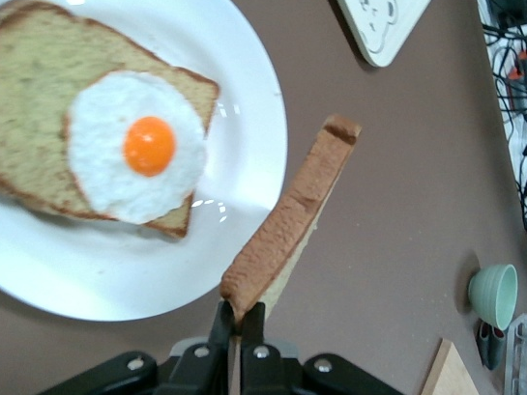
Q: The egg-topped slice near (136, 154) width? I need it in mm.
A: About 87 millimetres across.
